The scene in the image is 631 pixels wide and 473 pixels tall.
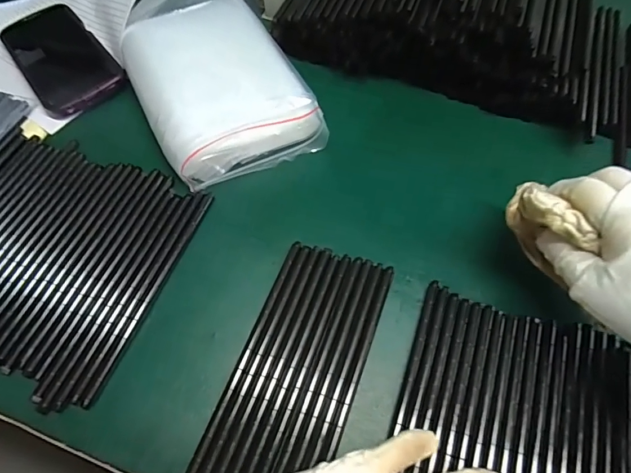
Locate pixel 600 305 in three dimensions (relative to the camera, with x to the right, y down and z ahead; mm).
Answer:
(149, 36, 221)

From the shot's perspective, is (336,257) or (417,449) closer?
(417,449)

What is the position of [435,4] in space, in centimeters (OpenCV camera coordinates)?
(10.6, -20.5, 36.8)

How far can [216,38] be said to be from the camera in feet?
1.290

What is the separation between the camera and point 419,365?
10.95 inches

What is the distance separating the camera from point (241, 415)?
0.873ft

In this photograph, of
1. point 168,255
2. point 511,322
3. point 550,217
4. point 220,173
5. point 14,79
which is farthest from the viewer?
point 14,79

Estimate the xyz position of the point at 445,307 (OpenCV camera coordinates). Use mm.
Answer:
(92, 50, 298)

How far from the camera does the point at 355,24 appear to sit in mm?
383

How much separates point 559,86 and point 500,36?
68 mm

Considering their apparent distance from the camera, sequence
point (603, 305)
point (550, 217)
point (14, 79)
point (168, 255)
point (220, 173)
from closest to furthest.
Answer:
point (603, 305), point (550, 217), point (168, 255), point (220, 173), point (14, 79)

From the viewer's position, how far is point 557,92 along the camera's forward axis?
0.360m

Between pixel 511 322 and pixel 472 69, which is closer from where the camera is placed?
pixel 511 322

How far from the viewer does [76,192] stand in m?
0.355

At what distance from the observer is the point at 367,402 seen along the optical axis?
27.3 centimetres

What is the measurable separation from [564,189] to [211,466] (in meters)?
0.265

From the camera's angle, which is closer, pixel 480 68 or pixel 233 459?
pixel 233 459

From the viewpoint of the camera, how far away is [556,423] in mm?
261

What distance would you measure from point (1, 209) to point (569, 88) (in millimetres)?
491

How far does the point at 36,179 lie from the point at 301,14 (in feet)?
0.921

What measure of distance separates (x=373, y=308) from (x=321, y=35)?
26.8cm

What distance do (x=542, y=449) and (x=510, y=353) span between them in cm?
5.7

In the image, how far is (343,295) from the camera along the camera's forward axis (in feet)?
0.996
